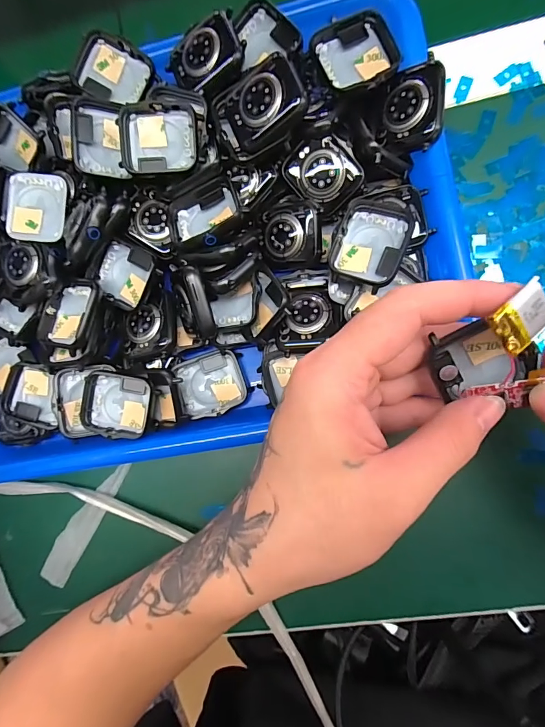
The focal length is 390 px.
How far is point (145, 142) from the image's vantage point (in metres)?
0.223

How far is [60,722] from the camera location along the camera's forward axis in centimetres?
17.9

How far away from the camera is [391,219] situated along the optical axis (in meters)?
0.210

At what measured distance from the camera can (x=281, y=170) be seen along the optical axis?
0.226 metres

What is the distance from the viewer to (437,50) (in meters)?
0.243

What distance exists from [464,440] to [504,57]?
24.3 centimetres

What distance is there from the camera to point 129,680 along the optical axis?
17.6 cm

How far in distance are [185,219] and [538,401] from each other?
199mm

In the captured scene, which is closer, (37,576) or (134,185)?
(134,185)

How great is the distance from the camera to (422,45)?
0.218 m

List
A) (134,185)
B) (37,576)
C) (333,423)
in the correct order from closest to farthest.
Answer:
1. (333,423)
2. (134,185)
3. (37,576)

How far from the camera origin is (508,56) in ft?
0.772

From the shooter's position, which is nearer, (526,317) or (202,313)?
(526,317)

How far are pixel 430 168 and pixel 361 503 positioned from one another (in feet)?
0.611

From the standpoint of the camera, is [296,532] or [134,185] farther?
[134,185]

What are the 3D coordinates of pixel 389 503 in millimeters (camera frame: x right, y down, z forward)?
(40, 48, 133)

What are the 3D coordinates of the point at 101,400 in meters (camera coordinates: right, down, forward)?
(-0.106, 0.023, 0.240)

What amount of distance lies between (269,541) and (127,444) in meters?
0.127

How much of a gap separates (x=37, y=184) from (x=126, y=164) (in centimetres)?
5.6

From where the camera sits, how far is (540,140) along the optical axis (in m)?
0.232

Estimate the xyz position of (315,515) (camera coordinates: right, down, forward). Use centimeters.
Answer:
(1.5, 5.2, 13.4)

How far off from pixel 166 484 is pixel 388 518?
0.184m

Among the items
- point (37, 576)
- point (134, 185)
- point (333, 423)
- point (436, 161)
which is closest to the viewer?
point (333, 423)
